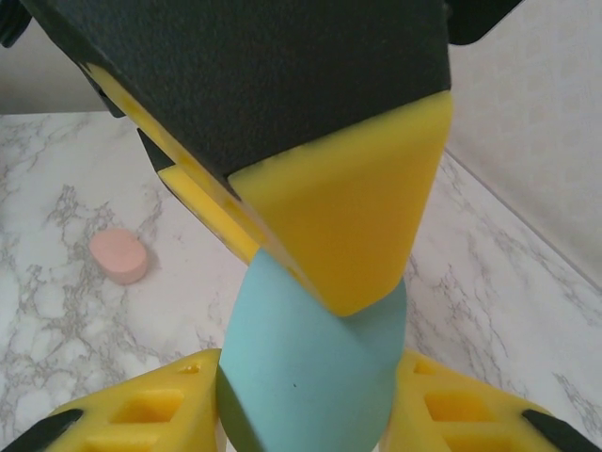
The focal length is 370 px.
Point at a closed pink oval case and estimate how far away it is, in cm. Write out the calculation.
Pixel: (118, 255)
Opposite edges: (99, 233), (143, 277)
Apparent size = sqrt((143 - 99)**2 + (277 - 233)**2) = 62 px
True size ~ 6.1 cm
Depth = focal length * true size / apparent size = 370 * 6.1 / 62 = 36.4 cm
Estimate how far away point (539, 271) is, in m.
0.49
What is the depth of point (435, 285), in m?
0.43
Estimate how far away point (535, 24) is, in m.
0.53
